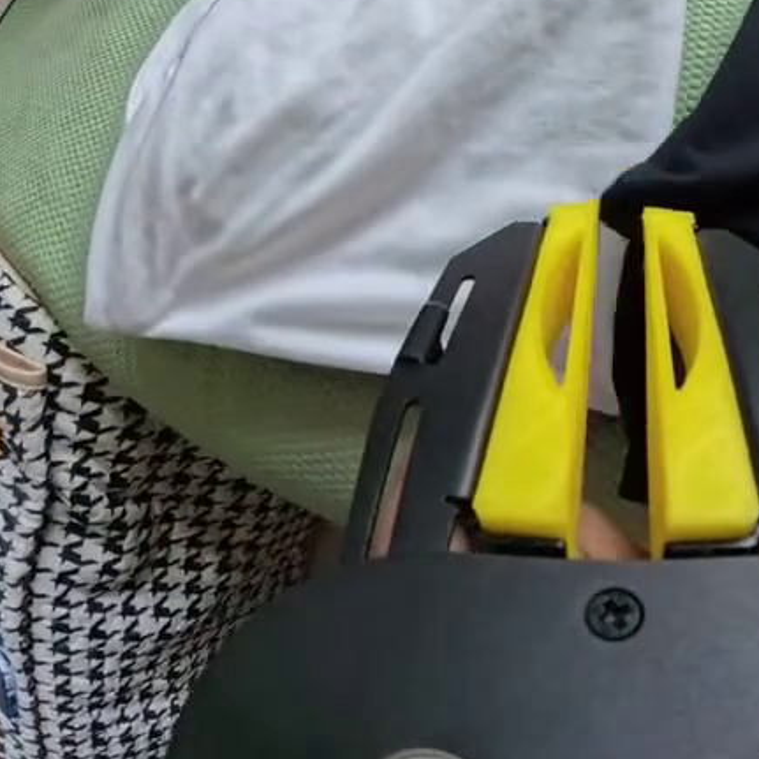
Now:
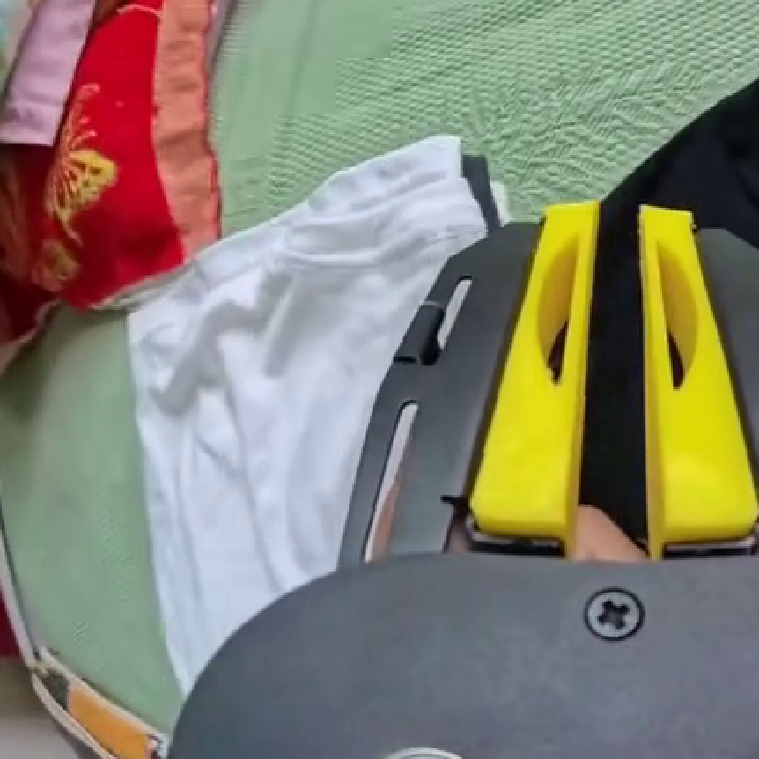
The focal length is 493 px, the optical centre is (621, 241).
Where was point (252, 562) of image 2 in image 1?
out of view
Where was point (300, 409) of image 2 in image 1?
out of view
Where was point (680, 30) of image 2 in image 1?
out of view
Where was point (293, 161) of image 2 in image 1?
out of view
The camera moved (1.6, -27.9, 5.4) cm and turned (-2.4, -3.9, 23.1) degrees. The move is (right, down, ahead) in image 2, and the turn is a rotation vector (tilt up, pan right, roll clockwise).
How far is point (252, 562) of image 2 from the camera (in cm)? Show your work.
Match in image 1: out of view, so can't triangulate
Depth by eye ≈ 17.6 cm
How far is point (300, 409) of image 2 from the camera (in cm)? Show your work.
Match in image 1: out of view, so can't triangulate
Depth by eye ≈ 19.7 cm
